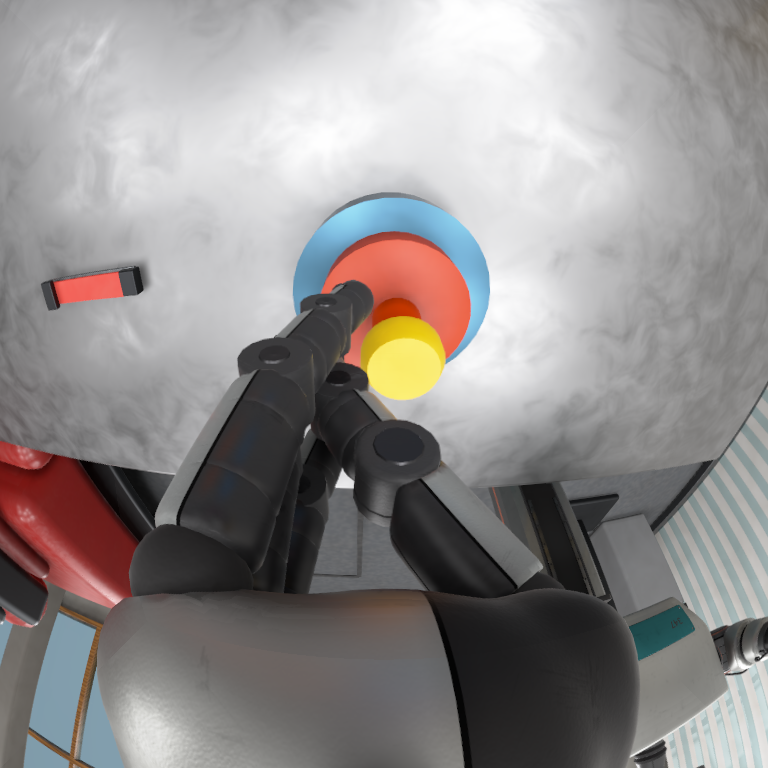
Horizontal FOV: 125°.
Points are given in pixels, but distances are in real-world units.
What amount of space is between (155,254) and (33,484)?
1318 millimetres

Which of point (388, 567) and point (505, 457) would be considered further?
point (388, 567)

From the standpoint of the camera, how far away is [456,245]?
24.6cm

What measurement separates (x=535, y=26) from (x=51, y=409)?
789mm

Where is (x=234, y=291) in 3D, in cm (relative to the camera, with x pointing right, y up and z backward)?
(-14.5, 9.0, -31.1)

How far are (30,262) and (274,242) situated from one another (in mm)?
339

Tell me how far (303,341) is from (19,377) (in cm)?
63.1

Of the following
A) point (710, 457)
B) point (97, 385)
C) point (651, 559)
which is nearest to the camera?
point (97, 385)

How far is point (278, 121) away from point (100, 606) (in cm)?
564.3

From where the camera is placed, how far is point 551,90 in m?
0.204

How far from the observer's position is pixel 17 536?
0.774 metres

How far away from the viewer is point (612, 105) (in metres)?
0.204

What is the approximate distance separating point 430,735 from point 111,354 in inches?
18.65

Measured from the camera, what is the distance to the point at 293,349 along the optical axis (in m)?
0.079

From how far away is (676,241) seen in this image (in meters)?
0.280

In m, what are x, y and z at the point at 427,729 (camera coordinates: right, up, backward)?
(0.004, -0.028, -0.019)

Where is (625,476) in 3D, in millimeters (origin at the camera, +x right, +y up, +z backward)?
(1605, -615, -1894)

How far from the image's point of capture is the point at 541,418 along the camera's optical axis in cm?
42.5

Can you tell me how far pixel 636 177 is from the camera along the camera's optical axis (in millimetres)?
244

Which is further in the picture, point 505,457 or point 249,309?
point 505,457

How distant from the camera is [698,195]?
0.243 m

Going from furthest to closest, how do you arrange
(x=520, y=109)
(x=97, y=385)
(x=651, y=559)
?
(x=651, y=559) → (x=97, y=385) → (x=520, y=109)
